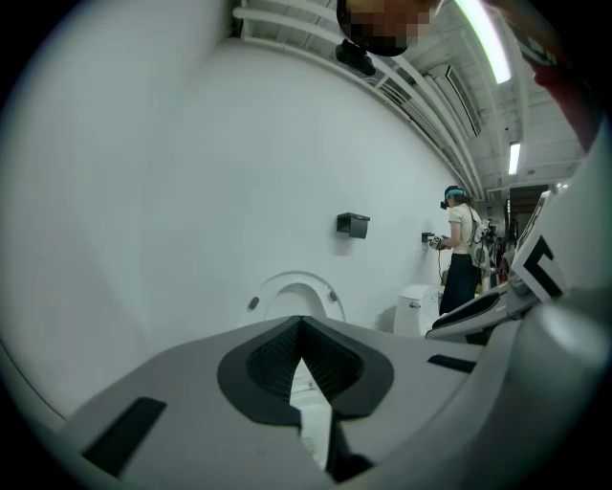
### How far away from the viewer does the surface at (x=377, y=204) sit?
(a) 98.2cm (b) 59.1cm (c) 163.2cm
a

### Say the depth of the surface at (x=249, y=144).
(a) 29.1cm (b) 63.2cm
b

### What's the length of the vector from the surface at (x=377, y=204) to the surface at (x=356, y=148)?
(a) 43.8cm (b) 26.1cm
a

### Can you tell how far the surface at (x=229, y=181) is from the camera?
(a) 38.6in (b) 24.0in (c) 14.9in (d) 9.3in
b

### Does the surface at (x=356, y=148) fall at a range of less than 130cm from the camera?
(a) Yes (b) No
a

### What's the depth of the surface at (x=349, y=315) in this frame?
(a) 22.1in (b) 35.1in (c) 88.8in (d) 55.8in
b

